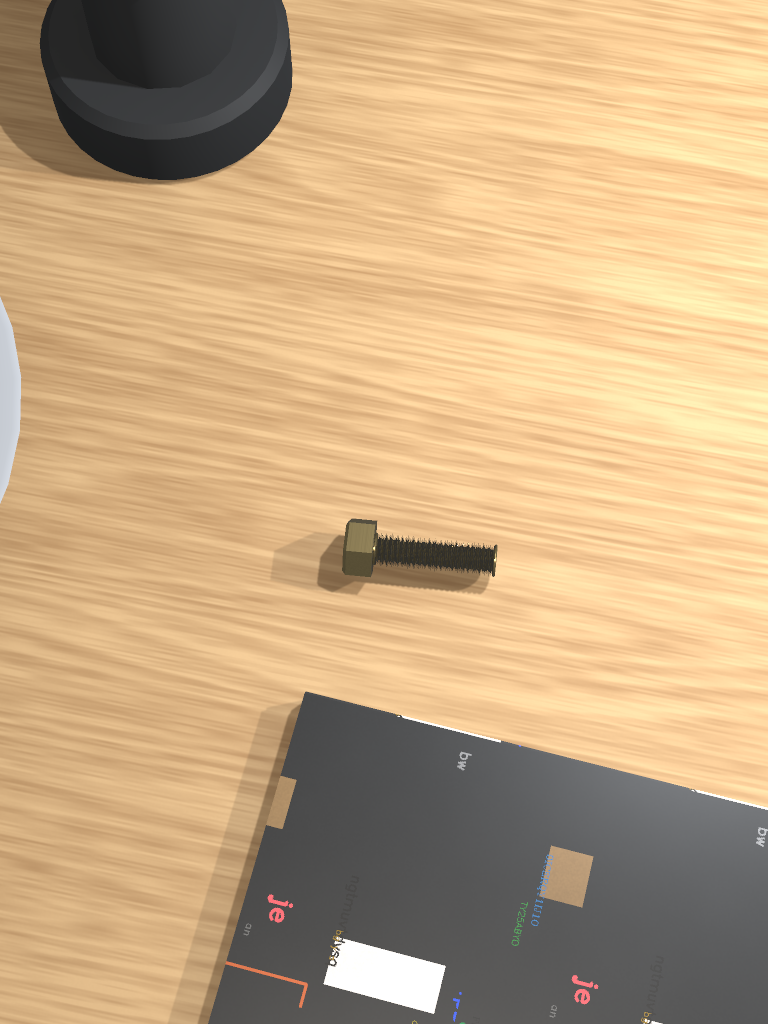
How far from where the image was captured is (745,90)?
2.351ft

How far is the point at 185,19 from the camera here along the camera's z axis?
0.65 m

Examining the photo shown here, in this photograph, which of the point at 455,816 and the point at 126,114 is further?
the point at 126,114

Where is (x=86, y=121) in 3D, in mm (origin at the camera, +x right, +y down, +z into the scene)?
(-113, -148, 676)

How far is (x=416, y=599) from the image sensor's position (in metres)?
0.63

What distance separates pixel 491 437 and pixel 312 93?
0.549 feet

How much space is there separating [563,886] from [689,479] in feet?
0.52

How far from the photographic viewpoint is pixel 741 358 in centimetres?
66.9

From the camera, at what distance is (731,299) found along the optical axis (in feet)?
2.23

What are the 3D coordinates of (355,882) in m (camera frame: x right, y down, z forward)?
(-0.009, 0.121, 0.584)

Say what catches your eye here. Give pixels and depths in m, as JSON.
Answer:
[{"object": "bolt", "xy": [406, 552], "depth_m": 0.625}]

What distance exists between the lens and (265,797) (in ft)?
1.99

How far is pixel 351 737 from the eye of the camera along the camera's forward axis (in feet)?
1.98

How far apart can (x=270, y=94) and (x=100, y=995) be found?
338 millimetres

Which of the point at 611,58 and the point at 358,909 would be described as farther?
the point at 611,58

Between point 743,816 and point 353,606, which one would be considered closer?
point 743,816

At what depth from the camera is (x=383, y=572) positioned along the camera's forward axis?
637 millimetres

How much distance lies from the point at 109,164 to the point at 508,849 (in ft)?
1.01
